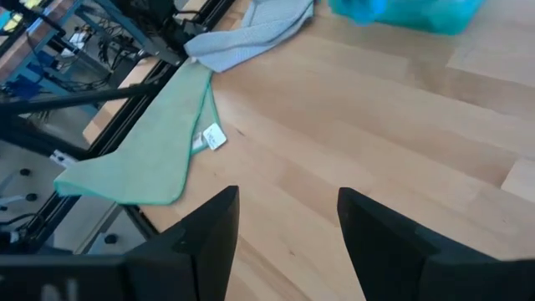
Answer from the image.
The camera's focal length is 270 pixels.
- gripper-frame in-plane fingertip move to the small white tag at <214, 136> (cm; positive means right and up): -11, -10
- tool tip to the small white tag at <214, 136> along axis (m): 0.41
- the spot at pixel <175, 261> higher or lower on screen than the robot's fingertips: lower
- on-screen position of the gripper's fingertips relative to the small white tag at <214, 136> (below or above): below
